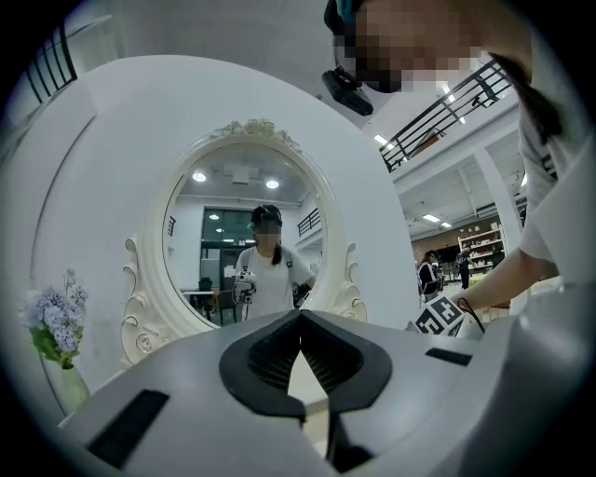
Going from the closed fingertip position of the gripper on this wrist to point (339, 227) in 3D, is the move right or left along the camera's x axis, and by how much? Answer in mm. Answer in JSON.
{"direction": "right", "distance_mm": 119}

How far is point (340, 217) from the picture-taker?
43.4 cm

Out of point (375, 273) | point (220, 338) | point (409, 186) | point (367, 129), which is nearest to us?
point (220, 338)

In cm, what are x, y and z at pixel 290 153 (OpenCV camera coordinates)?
(-2.8, -29.8, 43.7)

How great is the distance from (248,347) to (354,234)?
0.454m

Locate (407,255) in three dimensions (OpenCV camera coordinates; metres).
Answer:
(0.557, 0.080, 0.612)

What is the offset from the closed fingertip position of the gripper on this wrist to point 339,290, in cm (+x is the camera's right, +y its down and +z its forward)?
(10.6, 8.6, 25.9)

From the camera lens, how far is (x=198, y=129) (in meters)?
0.333

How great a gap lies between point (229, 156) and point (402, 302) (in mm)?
879

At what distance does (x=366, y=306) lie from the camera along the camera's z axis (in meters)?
0.404

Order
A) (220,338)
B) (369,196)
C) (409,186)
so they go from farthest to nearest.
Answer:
(409,186) > (369,196) > (220,338)

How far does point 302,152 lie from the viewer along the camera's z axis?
1.444 feet

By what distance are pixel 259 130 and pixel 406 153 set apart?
3376mm

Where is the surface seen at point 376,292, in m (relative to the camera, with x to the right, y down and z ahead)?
(0.275, 0.183, 0.440)

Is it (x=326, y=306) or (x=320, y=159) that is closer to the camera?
(x=326, y=306)

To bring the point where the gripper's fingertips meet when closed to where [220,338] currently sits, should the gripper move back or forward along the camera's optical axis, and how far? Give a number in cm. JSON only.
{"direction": "back", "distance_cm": 4.9}

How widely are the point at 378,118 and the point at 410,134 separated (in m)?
1.474

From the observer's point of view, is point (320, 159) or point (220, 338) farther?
point (320, 159)

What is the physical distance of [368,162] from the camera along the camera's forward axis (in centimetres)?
68.9

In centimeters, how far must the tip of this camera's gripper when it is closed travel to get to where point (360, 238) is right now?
41.1

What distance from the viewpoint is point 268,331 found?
0.072m

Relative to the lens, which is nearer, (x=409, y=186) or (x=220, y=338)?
(x=220, y=338)

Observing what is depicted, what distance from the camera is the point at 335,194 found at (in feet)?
1.518

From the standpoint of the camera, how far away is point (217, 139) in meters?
0.335

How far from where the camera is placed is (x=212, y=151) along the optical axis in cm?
34.5

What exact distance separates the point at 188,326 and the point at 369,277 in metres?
0.516

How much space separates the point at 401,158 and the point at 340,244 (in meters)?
3.299
